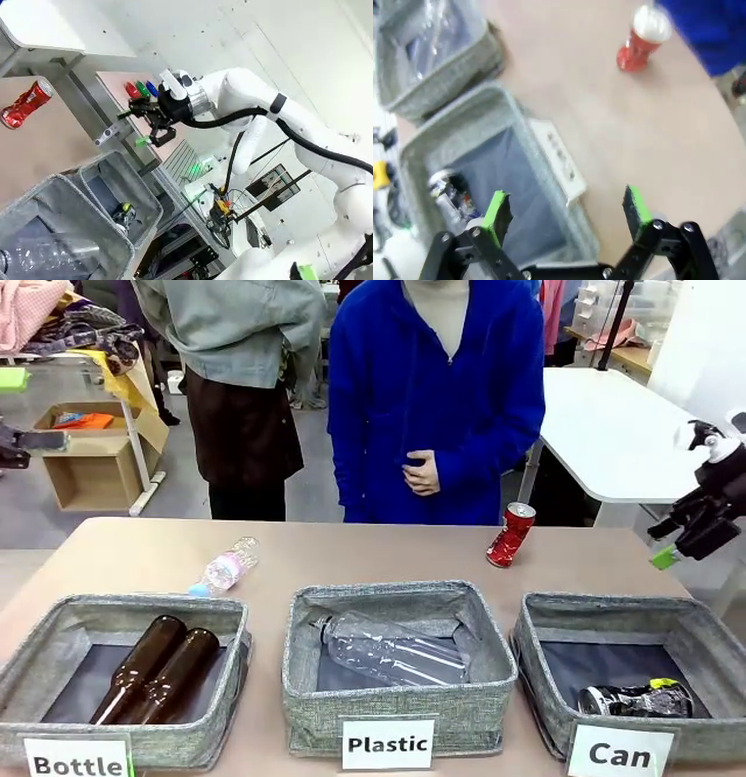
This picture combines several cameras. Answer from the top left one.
Query: Please verify whether the lens is less than 0.25 m from the point at (32, 274).
Result: Nope
Query: If you measured from the camera, would the point at (163, 179) or the point at (349, 94) be closer? Tell me briefly.
Result: The point at (163, 179) is closest.
Query: How far off is the point at (87, 242) from whoever took this picture? Tell me briefly.
Result: I'd estimate 0.69 m.
